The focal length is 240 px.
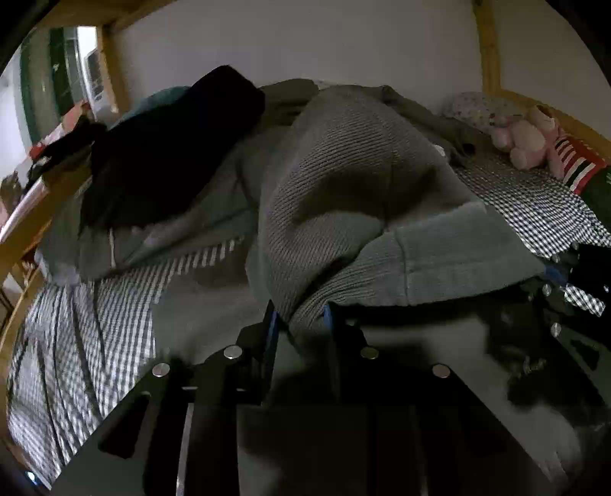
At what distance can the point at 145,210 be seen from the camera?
315 millimetres

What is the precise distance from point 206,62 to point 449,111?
3.852 feet

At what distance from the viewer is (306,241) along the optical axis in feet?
0.34

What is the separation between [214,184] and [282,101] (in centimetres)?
33.0

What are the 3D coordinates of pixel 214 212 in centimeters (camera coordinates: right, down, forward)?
(-13.1, -5.8, 32.7)

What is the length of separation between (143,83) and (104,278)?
3.337ft

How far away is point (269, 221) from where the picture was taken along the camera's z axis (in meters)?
0.11

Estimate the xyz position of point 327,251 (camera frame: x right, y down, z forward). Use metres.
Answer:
(0.011, 0.000, 0.103)

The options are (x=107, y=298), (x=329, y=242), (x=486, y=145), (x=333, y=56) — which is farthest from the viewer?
(x=333, y=56)

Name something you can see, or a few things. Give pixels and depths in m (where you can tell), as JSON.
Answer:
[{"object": "checked sheet", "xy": [88, 336]}, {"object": "pink plush toy", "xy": [523, 141]}, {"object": "black garment", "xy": [172, 153], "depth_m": 0.324}, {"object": "grey knit garment", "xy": [344, 183]}]

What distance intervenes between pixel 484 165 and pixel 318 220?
0.59 meters

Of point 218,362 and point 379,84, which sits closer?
point 218,362

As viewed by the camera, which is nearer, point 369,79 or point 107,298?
point 107,298

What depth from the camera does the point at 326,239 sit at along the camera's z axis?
104 mm

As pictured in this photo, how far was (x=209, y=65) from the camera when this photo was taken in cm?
73.5

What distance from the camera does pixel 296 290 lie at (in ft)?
0.34

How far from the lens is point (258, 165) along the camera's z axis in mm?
338

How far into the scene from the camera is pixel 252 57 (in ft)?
2.45
